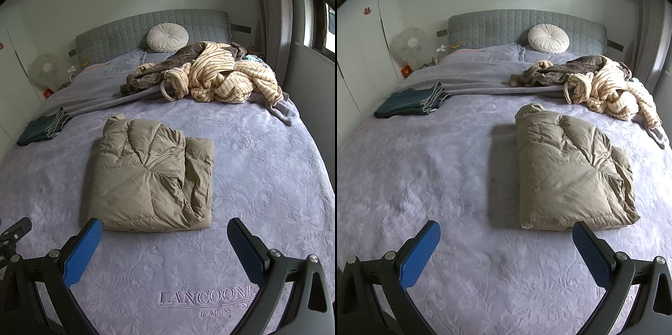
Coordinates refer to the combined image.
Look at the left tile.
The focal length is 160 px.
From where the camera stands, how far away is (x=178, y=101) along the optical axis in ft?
2.281

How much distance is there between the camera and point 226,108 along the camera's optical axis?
61.0cm

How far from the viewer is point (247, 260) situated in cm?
7.6

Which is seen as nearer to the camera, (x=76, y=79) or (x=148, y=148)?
(x=148, y=148)

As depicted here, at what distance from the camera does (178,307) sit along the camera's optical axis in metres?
0.225

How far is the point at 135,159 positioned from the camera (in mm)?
358

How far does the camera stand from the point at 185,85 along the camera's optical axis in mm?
597

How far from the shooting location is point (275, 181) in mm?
382

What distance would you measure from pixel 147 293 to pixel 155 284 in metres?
0.028

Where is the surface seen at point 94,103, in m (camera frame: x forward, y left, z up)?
(0.769, 0.402, 0.362)

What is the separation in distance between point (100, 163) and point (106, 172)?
3.7cm

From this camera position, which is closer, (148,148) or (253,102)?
(148,148)

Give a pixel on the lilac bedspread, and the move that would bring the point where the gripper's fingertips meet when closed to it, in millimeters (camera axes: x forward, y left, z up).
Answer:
[266,180], offset (260, -281, 10)

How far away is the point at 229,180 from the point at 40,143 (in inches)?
35.85

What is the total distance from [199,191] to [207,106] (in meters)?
0.471

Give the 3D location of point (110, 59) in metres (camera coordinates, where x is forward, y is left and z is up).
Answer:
(1.348, 0.597, 1.163)

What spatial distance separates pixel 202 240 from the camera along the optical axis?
320 mm

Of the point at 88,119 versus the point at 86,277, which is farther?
the point at 88,119

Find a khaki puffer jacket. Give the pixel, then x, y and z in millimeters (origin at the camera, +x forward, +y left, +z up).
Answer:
[153,180], at (322, 29, -27)
